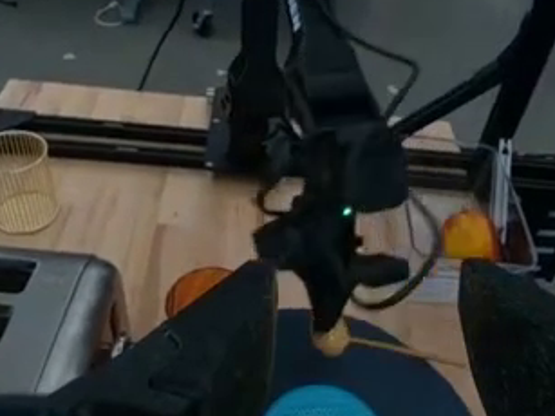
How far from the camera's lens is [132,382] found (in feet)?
0.207

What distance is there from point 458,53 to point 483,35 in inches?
12.03

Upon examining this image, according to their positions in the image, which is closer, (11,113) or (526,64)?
(526,64)

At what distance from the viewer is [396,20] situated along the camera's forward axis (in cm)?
312.0

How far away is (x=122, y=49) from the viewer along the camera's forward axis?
2656mm

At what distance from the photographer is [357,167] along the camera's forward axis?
50.3cm

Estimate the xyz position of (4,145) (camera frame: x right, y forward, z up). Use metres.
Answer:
(-0.349, 0.778, 0.081)

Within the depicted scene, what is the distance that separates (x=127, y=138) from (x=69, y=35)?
6.686 ft

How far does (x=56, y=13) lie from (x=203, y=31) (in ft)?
2.251

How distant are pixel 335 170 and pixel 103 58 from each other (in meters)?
2.289

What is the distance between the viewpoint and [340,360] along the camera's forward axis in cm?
66.7

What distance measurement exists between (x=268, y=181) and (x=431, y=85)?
2019 millimetres

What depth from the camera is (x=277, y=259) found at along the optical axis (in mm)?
555

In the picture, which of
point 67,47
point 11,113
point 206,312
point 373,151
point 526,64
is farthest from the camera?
point 67,47

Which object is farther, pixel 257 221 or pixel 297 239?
pixel 257 221

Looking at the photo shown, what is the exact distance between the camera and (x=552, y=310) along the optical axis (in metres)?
0.080

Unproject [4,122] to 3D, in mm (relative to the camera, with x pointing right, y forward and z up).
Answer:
(-400, 891, 127)

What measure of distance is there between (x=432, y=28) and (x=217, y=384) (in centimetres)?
332.7

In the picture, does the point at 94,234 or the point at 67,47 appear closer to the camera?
the point at 94,234

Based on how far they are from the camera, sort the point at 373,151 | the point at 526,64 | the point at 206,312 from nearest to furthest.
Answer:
the point at 206,312 < the point at 373,151 < the point at 526,64

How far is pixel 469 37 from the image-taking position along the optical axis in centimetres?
309.5

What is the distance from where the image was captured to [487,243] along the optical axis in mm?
731

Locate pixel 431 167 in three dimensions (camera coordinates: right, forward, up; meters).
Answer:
(0.248, 0.923, 0.066)
